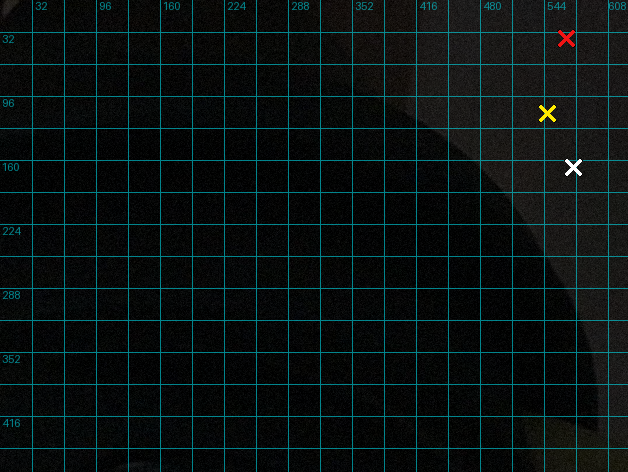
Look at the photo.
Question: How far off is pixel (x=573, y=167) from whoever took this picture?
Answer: 23.8 centimetres

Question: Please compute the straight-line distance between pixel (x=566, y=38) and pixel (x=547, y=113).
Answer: 1.9 centimetres

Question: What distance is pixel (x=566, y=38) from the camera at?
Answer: 22.1 centimetres

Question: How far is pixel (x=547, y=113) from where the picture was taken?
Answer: 23.0 centimetres

